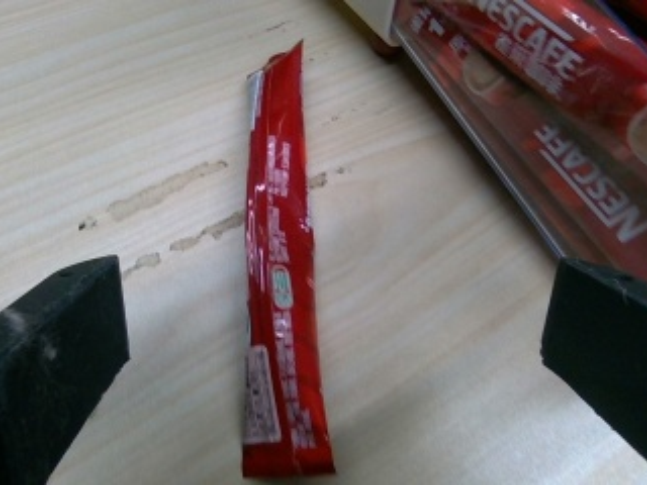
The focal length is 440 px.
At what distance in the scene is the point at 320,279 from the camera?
143mm

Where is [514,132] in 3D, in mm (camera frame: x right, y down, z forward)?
(57, -33, 136)

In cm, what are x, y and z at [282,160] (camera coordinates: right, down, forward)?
(-1.4, -2.8, 14.7)

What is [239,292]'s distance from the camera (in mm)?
140

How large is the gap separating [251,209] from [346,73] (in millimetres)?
83

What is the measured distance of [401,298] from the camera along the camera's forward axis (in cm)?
14.3

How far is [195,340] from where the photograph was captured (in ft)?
0.43

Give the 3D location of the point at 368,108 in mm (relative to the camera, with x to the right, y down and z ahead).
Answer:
(18, -54, 178)

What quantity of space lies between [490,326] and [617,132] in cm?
6.4

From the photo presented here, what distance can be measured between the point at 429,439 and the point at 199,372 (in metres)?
0.07

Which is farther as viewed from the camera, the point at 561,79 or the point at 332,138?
the point at 332,138

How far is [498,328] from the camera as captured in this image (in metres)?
0.14

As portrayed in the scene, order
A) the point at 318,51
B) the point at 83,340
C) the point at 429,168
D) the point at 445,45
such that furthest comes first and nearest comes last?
the point at 318,51 → the point at 429,168 → the point at 445,45 → the point at 83,340

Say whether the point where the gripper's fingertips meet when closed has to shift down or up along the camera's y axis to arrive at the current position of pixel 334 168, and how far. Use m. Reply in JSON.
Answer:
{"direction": "up", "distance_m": 0.035}

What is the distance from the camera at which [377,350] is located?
0.13 m

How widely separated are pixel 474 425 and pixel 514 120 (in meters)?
0.09

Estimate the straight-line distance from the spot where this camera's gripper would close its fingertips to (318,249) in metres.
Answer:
0.04

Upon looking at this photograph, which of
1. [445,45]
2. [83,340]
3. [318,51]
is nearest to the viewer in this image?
[83,340]

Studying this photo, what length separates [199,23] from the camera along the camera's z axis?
0.636 ft

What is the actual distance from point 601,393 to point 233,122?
144 mm

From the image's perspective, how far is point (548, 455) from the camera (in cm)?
12.5

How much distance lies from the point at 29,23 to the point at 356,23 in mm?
148

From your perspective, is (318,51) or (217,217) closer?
(217,217)

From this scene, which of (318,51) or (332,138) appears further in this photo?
(318,51)

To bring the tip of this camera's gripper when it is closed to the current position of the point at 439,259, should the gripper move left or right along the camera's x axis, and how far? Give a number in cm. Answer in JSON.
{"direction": "right", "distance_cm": 3.6}

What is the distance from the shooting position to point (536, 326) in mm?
142

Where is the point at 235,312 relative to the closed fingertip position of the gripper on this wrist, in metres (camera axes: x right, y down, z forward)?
(-0.030, 0.014, 0.022)
